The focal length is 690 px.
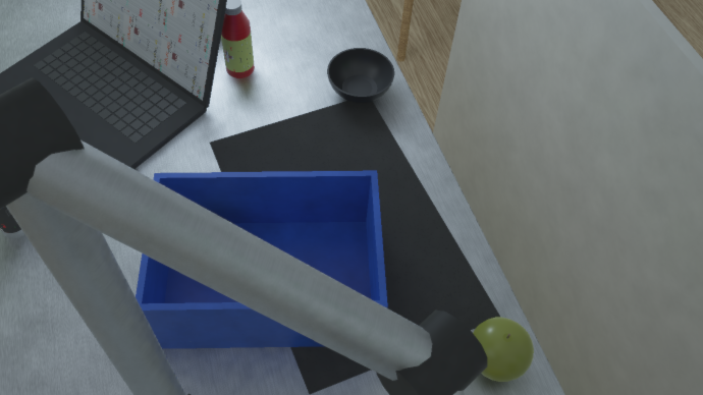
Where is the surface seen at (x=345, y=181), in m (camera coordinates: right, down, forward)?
(-0.008, -0.022, 0.942)

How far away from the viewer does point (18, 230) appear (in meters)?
0.982

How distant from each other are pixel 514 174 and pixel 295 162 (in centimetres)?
75.1

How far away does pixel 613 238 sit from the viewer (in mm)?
1331

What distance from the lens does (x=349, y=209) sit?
100.0 cm

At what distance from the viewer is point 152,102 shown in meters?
1.133

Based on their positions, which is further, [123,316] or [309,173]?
[309,173]

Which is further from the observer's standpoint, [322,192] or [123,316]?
[322,192]

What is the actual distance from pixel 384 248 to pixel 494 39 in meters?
0.781

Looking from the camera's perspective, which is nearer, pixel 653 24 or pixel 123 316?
pixel 123 316

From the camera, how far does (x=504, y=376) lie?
864mm

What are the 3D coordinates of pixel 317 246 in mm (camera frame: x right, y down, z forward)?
(-50, 71, 1002)

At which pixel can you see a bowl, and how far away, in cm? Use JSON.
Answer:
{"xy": [361, 74], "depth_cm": 119.4}

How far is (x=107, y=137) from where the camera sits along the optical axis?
108.8cm

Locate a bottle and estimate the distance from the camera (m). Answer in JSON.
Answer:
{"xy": [236, 41], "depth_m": 1.115}

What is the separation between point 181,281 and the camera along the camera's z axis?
37.88 inches

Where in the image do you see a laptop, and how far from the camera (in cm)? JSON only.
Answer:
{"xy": [129, 50], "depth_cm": 118.7}

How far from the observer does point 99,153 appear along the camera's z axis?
15.47 inches

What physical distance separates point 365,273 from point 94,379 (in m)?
0.384

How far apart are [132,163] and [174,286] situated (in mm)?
226
